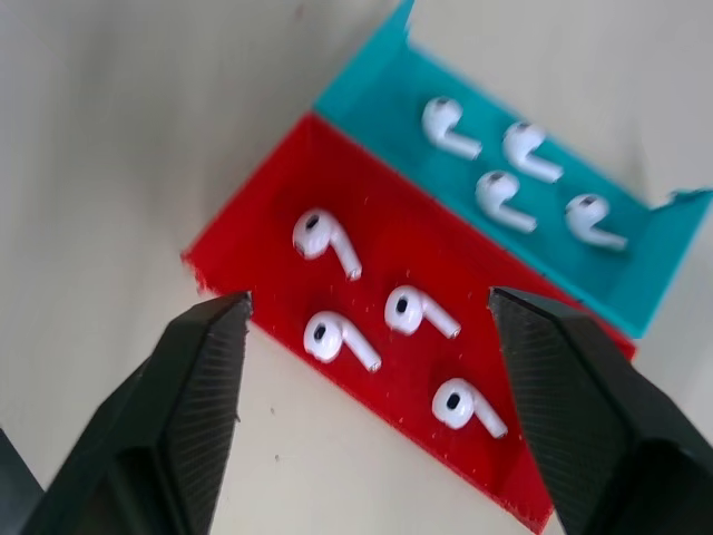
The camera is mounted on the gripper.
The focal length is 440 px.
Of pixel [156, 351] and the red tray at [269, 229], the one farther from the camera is the red tray at [269, 229].
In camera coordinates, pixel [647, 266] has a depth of 0.181 metres.
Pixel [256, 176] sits 0.170 metres from the camera.
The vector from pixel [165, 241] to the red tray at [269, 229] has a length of 0.045 metres.
